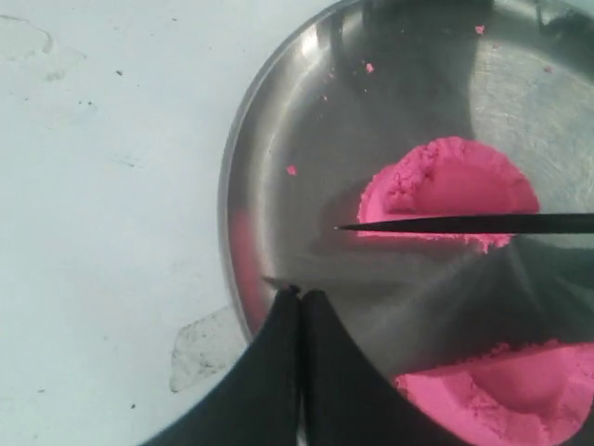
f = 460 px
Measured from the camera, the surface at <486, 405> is 15.5 centimetres away.
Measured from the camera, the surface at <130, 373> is 16.8 centimetres away.
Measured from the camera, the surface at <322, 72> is 22.0 centimetres away.
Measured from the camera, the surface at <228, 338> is 17.7 centimetres away.
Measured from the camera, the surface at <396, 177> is 18.9 centimetres away.
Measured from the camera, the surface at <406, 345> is 17.9 centimetres away.
